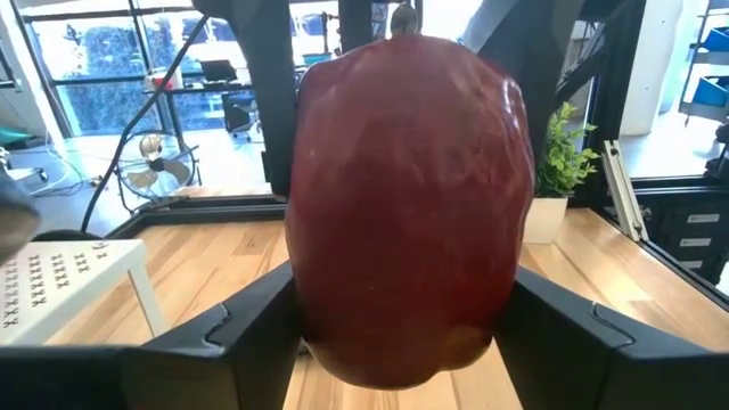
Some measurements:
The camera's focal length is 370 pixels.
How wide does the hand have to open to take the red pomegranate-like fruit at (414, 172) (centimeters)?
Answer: 5.0 cm
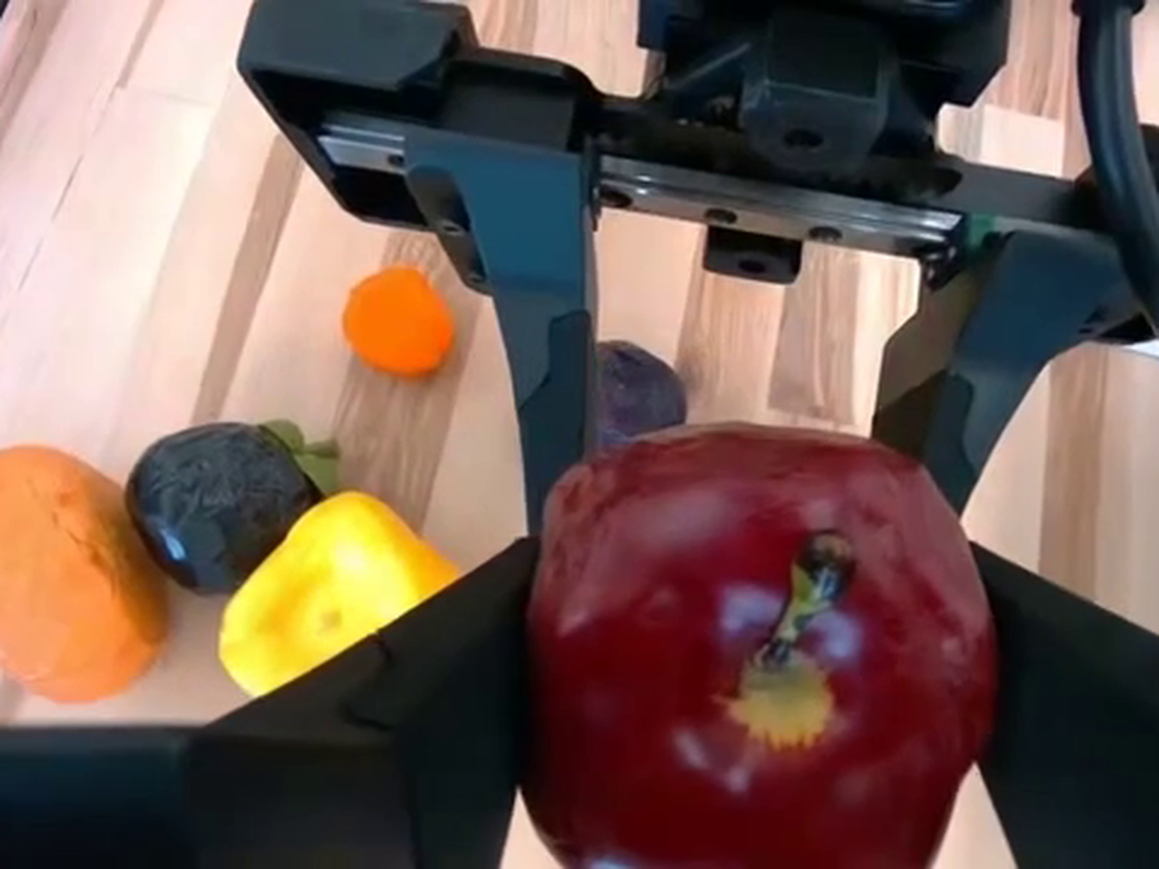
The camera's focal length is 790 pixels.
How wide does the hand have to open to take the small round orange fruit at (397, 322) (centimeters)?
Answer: 3.8 cm
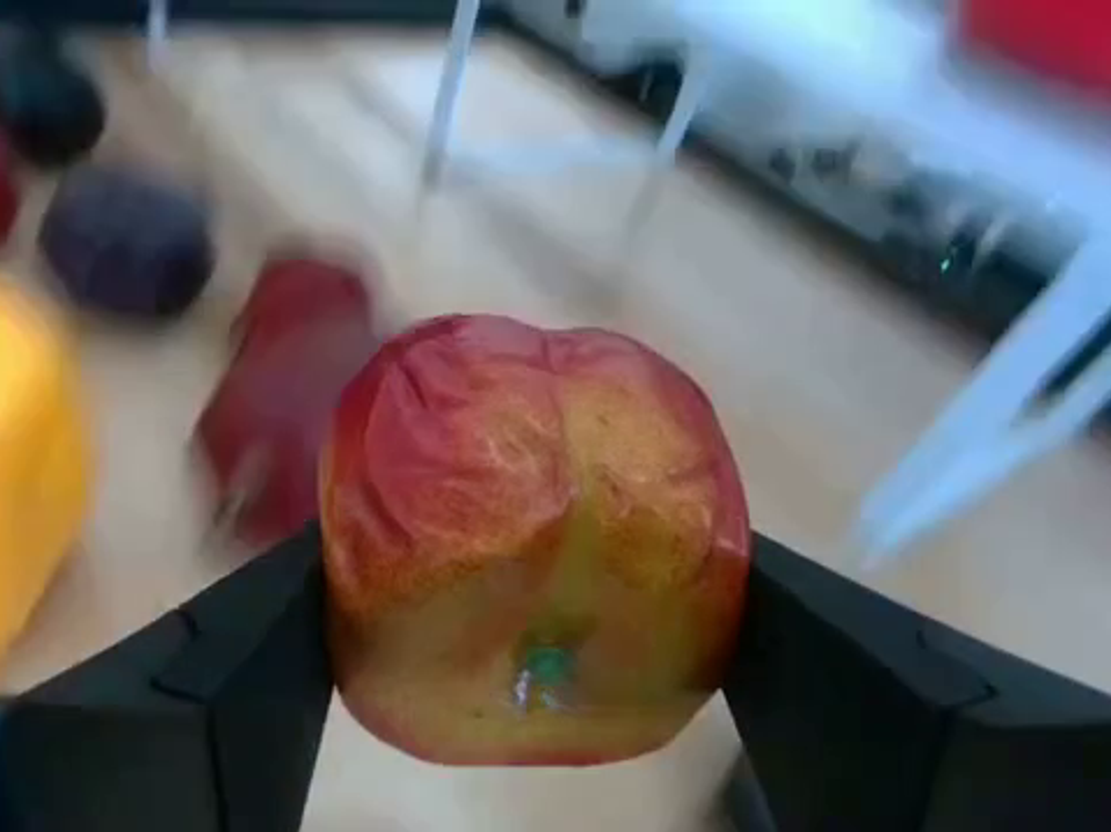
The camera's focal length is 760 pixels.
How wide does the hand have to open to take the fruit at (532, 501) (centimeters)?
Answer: 4.8 cm
